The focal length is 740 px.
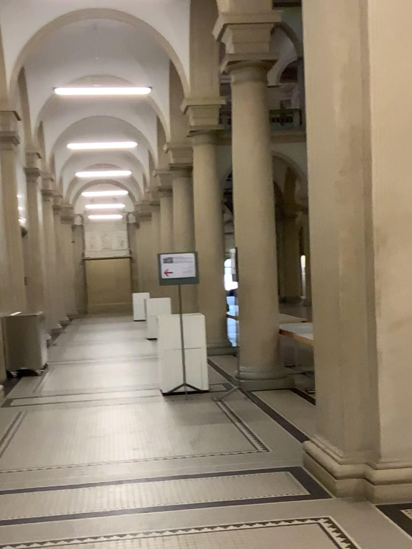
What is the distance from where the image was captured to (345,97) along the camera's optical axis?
16.3 ft

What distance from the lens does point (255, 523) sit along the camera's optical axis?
4307 millimetres

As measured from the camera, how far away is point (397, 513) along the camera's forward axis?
436 centimetres

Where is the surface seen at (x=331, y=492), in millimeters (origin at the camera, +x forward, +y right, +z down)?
(4760, 825, 1429)

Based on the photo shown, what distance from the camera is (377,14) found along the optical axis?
4.87 metres

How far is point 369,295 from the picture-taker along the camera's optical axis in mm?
4840

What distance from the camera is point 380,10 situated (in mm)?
4867

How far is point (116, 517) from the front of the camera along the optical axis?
177 inches

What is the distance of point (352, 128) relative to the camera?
16.2ft

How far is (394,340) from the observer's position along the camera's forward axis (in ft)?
15.7

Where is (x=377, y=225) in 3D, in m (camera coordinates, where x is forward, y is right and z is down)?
(4.79, 1.09, -0.31)
